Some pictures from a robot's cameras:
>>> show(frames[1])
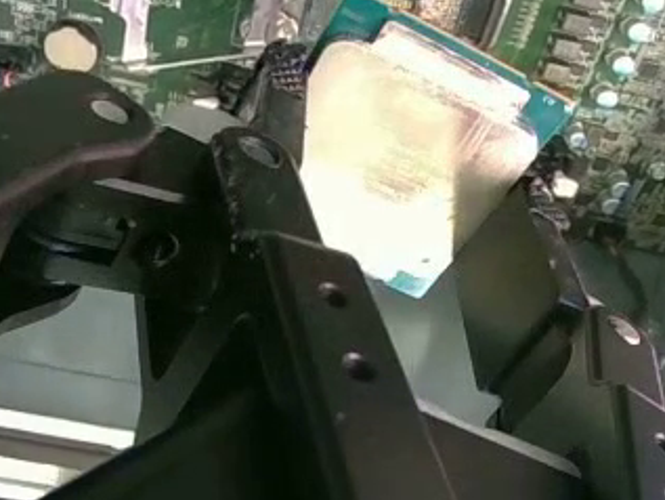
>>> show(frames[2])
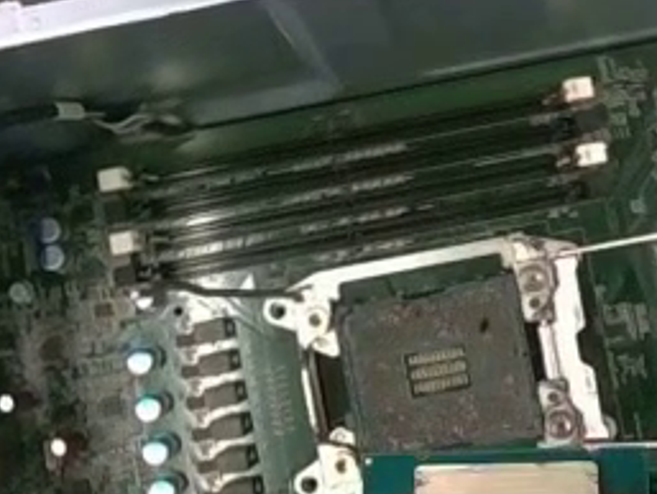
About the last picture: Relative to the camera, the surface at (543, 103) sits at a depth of 32 centimeters.
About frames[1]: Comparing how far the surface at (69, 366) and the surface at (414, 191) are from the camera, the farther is the surface at (69, 366).
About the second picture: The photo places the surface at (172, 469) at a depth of 33 centimeters.
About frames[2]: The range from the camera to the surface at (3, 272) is 34 centimeters.
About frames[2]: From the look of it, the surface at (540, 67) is 32 centimeters from the camera.
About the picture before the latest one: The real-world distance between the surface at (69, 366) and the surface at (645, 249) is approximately 25 centimeters.
